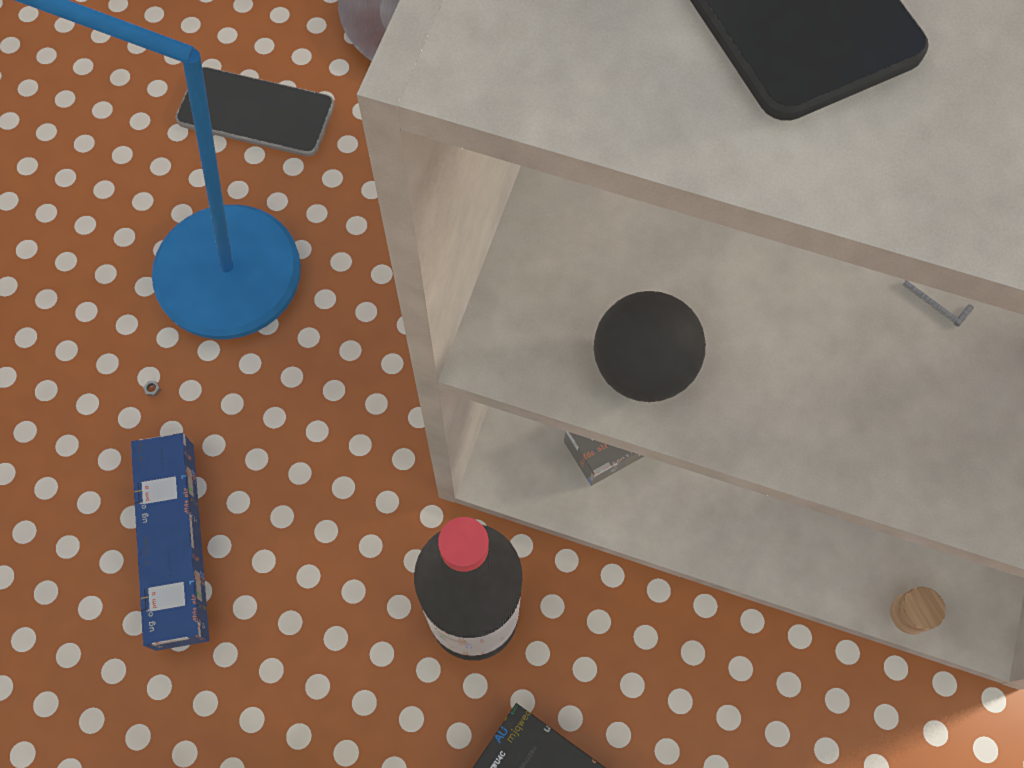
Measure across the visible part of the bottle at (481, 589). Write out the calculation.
Physical size ~ 7.4 cm
Endpoints: (414, 582), (520, 594)
Size in the image = sqrt((520 - 414)**2 + (594 - 582)**2) = 107 px
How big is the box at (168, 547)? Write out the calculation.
Physical size ~ 18.1 cm
Endpoints: (159, 436), (176, 646)
Size in the image = sqrt((176 - 159)**2 + (646 - 436)**2) = 211 px
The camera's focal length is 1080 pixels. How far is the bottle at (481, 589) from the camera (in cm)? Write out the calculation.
Distance = focal length * physical size / size in the image = 1080 * 7.4 / 107 = 74.7 cm
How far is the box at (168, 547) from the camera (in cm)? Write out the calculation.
Distance = focal length * physical size / size in the image = 1080 * 18.1 / 211 = 92.6 cm
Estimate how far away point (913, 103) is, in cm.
40.4
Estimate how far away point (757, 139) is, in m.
0.398
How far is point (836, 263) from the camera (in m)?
0.707
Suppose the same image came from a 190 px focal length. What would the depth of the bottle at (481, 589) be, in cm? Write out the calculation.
Distance = focal length * physical size / size in the image = 190 * 7.4 / 107 = 13.1 cm
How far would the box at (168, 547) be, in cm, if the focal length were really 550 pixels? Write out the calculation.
Distance = focal length * physical size / size in the image = 550 * 18.1 / 211 = 47.2 cm
